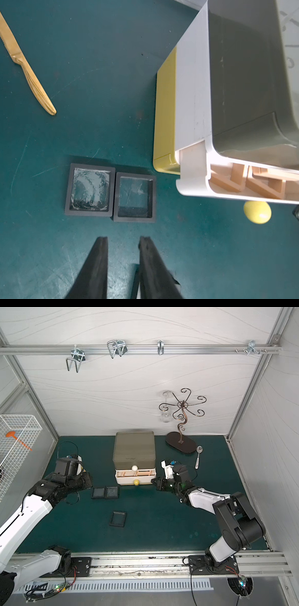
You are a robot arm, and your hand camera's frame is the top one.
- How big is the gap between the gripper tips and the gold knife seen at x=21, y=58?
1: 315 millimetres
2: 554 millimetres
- 1
